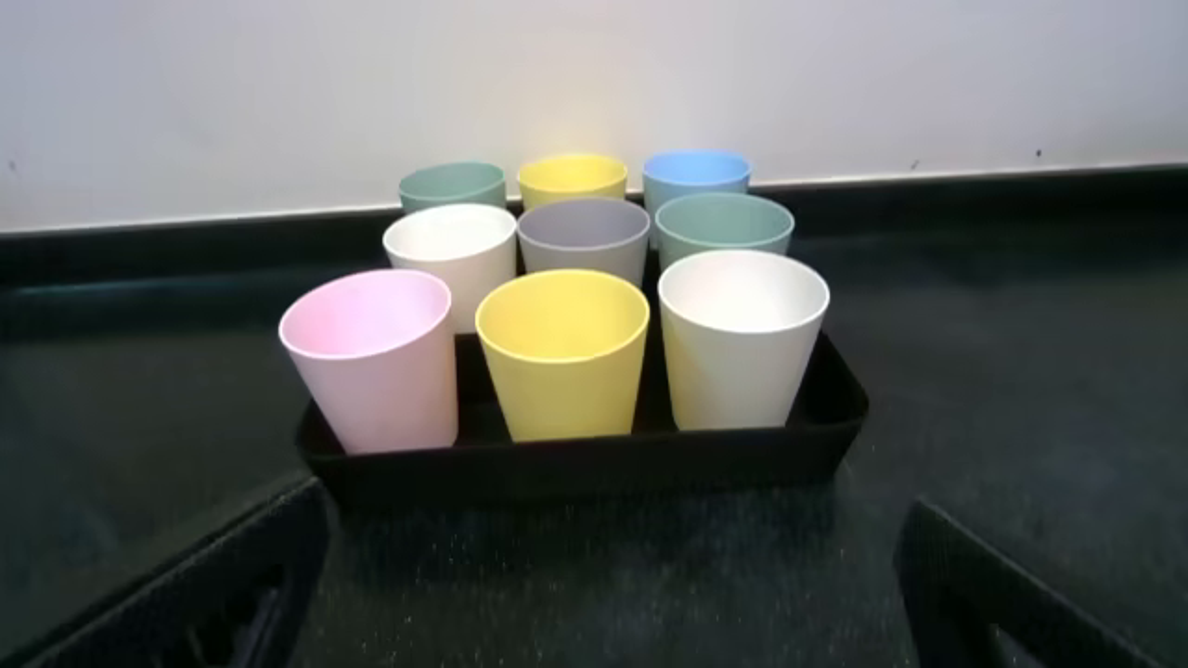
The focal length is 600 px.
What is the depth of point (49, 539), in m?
0.287
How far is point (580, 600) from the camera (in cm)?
24.5
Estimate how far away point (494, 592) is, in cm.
25.0
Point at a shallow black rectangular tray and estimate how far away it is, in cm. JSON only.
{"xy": [594, 468], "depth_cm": 27.1}
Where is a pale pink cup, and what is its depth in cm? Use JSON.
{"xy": [368, 357], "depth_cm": 24.4}
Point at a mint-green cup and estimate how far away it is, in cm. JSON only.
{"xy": [724, 227], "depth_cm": 36.3}
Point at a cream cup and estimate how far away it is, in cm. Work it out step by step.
Location: (743, 338)
Endpoints: (666, 342), (818, 335)
Size in the image = √((818 − 666)² + (342 − 335)²) = 152 px
True size ≈ 6.4 cm
Depth = focal length × true size / size in the image = 600 × 6.4 / 152 = 25.3 cm
